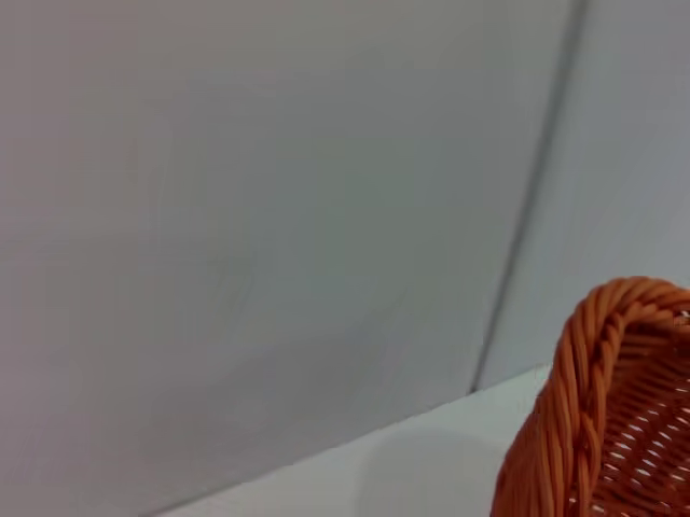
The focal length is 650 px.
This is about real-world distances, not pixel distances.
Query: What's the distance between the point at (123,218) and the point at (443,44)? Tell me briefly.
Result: Approximately 0.133 m.
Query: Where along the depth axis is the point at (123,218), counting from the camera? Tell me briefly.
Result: Depth: 0.224 m.
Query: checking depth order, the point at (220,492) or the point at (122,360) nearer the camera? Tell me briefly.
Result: The point at (122,360) is the nearer one.
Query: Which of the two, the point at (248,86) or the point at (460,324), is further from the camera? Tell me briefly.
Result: Looks like the point at (460,324).
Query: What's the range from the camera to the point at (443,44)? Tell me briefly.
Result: Roughly 0.248 m.
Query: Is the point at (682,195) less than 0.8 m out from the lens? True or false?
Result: true
